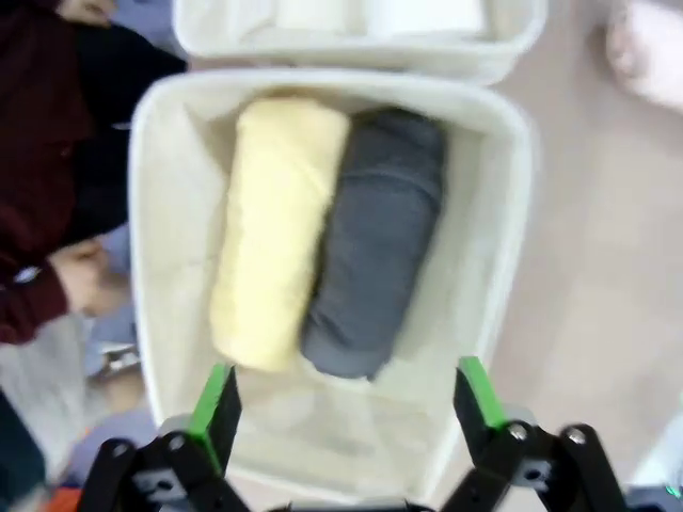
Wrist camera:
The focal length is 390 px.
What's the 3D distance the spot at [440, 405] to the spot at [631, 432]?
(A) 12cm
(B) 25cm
(B)
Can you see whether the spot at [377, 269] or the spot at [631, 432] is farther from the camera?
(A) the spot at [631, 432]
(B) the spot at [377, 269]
(A)
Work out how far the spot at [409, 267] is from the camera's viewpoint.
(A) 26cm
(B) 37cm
(A)
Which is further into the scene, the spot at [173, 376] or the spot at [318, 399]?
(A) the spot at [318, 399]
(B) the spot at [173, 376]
(A)
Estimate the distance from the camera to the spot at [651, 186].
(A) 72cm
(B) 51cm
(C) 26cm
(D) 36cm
(C)
